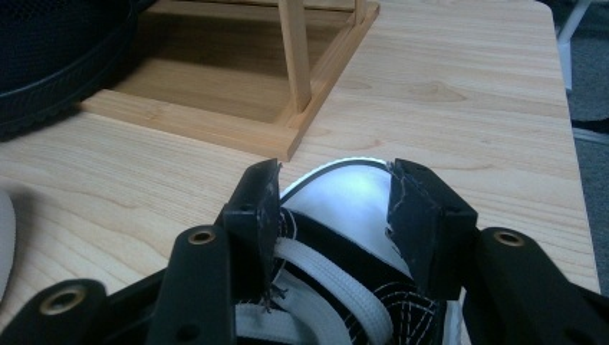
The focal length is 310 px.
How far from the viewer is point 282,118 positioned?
20.9cm

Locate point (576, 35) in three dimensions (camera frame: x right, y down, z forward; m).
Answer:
(1.184, -0.594, 1.348)

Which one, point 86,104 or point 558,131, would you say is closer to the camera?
point 558,131

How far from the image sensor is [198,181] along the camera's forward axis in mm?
192

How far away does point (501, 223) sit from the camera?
0.15 meters

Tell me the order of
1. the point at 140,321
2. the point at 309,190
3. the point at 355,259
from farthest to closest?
the point at 309,190
the point at 355,259
the point at 140,321

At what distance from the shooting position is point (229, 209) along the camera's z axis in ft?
0.24

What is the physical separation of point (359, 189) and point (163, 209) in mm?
127

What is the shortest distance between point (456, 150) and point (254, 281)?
0.524 ft

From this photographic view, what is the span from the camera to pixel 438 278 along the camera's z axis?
73 mm

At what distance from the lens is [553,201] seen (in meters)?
0.16

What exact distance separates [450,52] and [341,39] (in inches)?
3.67

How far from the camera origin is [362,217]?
9.5cm

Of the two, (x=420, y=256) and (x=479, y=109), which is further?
(x=479, y=109)

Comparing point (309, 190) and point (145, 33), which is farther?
point (145, 33)

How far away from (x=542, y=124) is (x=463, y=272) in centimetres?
17.8

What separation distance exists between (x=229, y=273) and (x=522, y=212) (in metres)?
0.16

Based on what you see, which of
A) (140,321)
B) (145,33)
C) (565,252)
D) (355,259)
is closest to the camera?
(140,321)

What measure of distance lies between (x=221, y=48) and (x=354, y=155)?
18.5cm

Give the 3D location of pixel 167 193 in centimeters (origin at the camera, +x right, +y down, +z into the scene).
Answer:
(-8.2, 1.3, 18.8)

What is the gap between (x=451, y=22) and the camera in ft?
0.97

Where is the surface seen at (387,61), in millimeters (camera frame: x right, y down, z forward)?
(70, -93, 262)

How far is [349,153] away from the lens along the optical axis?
0.20 meters
